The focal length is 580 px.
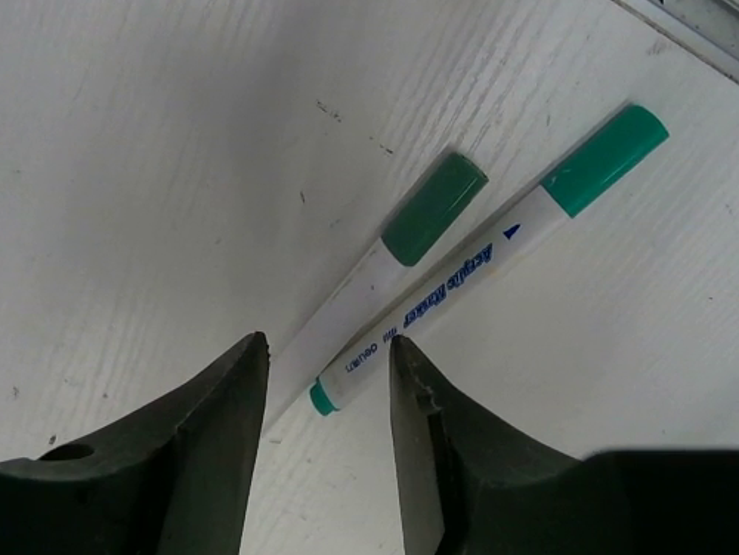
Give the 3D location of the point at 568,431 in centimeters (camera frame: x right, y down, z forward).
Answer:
(7.0, 5.4, 20.4)

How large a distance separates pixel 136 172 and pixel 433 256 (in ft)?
0.274

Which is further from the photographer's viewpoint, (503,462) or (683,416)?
(683,416)

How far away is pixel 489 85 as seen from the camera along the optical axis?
0.145m

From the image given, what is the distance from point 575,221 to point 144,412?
125 mm

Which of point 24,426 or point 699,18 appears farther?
point 24,426

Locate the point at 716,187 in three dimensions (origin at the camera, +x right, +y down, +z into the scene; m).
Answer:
(0.097, -0.025, 0.164)

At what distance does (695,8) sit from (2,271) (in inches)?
7.63

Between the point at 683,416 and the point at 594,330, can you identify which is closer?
the point at 594,330

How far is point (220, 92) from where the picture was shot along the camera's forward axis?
0.141 metres

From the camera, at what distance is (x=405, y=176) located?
15.5 centimetres

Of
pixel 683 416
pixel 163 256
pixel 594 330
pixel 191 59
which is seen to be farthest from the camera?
pixel 683 416

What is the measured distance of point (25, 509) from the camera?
0.044 meters

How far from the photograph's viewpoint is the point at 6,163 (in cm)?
14.5

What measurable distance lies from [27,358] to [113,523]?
0.144 m

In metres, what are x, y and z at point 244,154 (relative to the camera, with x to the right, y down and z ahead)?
(-0.032, -0.032, 0.149)

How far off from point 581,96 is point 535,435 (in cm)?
11.5

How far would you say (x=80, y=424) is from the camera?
0.612 feet

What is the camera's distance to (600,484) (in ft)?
0.115

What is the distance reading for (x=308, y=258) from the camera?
0.164 metres

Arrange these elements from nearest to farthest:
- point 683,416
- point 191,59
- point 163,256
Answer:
point 191,59, point 163,256, point 683,416

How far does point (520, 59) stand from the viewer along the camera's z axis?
14.3 cm

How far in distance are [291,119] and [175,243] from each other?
0.048 meters
